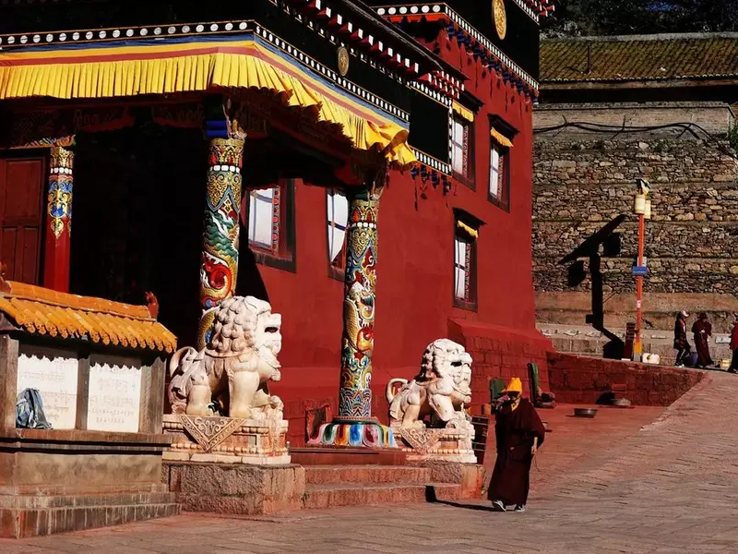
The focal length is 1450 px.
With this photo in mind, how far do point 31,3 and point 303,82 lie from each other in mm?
2299

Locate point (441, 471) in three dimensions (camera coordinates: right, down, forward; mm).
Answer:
(667, 1790, 13382)

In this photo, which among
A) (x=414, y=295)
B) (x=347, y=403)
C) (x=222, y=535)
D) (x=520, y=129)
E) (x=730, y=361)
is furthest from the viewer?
(x=730, y=361)

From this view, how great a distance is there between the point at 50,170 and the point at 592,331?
22.0 metres

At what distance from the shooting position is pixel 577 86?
115ft

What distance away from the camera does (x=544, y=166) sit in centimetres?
3500

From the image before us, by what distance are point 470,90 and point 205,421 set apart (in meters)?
12.6

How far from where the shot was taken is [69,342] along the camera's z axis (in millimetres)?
9361

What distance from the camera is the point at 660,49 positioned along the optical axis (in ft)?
119

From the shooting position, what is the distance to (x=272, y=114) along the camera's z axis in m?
12.3

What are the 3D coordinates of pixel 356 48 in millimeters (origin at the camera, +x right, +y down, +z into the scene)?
(-115, -2108, 13406)

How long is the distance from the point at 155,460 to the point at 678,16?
38.1 metres

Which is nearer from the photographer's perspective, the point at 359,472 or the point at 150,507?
the point at 150,507

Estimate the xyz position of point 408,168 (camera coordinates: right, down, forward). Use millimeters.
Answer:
(401, -1109, 14859)

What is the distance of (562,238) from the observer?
34.7 m

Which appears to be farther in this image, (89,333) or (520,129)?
(520,129)

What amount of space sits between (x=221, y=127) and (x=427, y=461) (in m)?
3.86

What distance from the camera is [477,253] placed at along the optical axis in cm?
2286

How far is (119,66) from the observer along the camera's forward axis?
11.5m

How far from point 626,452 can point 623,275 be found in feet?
56.7

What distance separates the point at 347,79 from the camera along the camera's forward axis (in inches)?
523

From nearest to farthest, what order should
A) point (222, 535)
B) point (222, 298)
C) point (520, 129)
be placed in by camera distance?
point (222, 535) → point (222, 298) → point (520, 129)
